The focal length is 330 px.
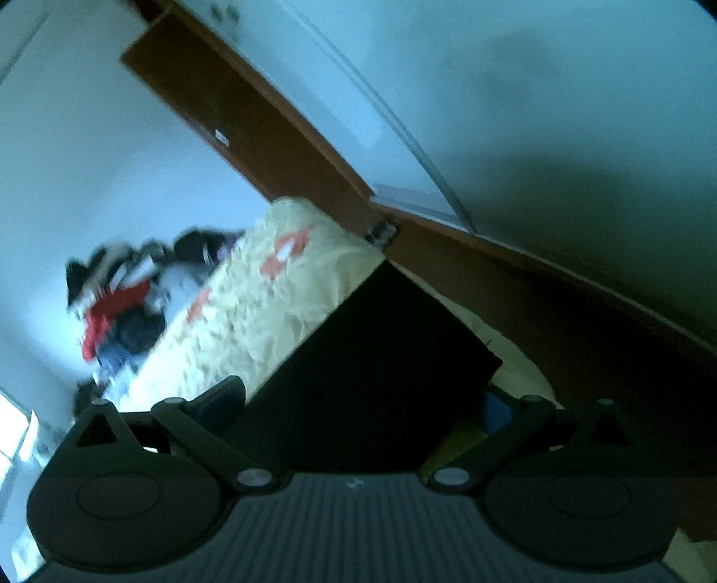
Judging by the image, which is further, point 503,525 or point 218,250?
point 218,250

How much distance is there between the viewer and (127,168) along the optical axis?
6.396ft

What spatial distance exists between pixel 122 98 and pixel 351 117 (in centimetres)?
219.5

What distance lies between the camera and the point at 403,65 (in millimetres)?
481

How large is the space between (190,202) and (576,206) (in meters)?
2.501

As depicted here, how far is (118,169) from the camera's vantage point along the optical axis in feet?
6.292

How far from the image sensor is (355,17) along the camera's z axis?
428 millimetres

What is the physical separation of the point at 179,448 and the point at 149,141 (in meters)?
2.716

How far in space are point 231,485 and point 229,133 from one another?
260.3cm

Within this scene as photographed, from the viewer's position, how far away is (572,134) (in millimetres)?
327

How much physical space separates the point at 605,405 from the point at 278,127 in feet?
8.596

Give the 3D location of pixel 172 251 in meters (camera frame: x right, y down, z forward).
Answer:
(-1.407, -0.386, 2.248)

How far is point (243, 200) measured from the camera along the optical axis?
239.7 cm

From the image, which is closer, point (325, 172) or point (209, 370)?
point (209, 370)

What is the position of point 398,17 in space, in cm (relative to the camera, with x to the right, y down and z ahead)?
(6.2, -42.9, 36.6)

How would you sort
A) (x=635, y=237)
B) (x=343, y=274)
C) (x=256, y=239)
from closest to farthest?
(x=343, y=274)
(x=635, y=237)
(x=256, y=239)

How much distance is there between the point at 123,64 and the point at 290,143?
63.51 inches

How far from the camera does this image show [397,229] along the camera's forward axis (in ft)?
4.823

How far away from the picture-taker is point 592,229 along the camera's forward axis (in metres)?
0.444

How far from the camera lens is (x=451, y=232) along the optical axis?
3.436ft

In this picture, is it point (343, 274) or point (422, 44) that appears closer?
point (343, 274)

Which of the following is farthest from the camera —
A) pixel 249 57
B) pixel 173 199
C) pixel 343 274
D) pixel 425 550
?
pixel 173 199

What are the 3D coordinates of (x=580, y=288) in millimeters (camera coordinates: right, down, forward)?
(466, -31, 590)
